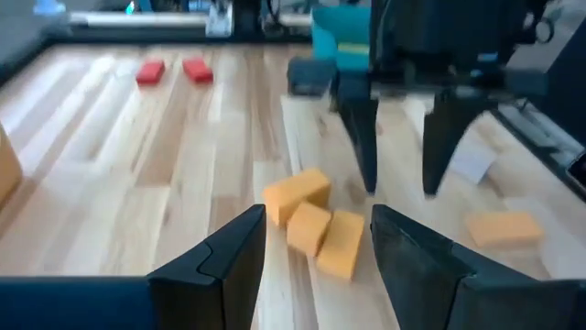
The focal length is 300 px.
Width-wise, the small yellow block seen at x=309, y=219 comes in at 3.2 cm.
